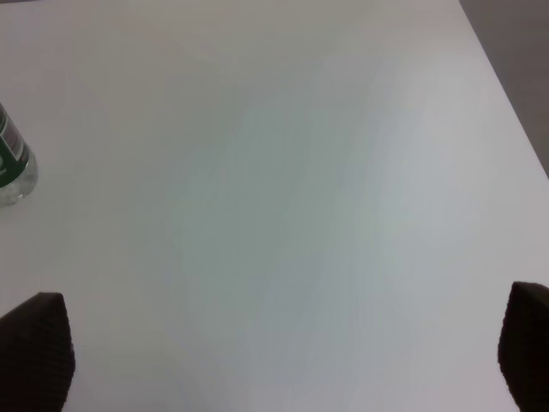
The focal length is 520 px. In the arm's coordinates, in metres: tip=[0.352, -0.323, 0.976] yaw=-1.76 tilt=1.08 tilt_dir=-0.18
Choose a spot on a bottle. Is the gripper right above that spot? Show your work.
Bottle: at (18, 162)
Going straight down, the gripper lands: below the image
Offset right in the image ≈ -0.206 m
Offset up in the image ≈ 0.237 m
Image right, in the arm's axes = (cos(yaw), sin(yaw)) = (cos(-1.76), sin(-1.76)) = (-0.188, -0.982)
Image up, in the arm's axes = (-sin(yaw), cos(yaw)) = (0.982, -0.188)
Move = offset right * image right + offset up * image up = -0.206 * (-0.188, -0.982) + 0.237 * (0.982, -0.188) = (0.271, 0.158) m
Target = tip + move = (0.352, -0.323) + (0.271, 0.158) = (0.623, -0.165) m
Distance to move = sqrt(0.271^2 + 0.158^2) = 0.314 m
Lined up (within 0.02 m)? 0.314 >= 0.02, so no
